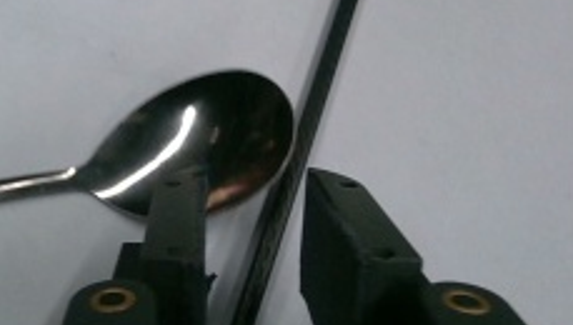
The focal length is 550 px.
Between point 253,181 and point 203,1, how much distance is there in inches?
3.10

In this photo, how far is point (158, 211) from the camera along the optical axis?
84 mm

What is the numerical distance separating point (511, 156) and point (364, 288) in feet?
0.339

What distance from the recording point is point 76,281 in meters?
0.119

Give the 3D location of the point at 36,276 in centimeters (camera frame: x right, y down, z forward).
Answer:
(-5.8, 2.6, 11.8)

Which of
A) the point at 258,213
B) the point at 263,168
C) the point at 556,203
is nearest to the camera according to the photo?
the point at 263,168

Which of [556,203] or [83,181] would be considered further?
[556,203]

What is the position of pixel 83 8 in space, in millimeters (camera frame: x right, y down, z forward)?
(-61, -46, 158)

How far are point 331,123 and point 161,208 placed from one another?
0.080 metres

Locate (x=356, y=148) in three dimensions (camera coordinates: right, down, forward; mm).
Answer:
(19, -4, 153)

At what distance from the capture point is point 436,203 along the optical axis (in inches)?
5.90

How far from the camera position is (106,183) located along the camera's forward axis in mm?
129

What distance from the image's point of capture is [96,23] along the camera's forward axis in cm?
15.6

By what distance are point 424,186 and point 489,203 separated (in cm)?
1.8

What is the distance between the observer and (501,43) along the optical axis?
18.4 centimetres

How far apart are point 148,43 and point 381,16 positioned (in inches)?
2.93

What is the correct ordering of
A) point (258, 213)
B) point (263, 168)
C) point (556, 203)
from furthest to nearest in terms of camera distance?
1. point (556, 203)
2. point (258, 213)
3. point (263, 168)

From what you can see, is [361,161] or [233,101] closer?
[233,101]

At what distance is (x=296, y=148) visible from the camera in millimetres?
148

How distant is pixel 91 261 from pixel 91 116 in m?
0.041

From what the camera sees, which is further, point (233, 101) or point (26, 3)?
point (26, 3)

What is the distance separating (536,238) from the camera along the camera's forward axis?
15.1 cm

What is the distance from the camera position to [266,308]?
126 millimetres
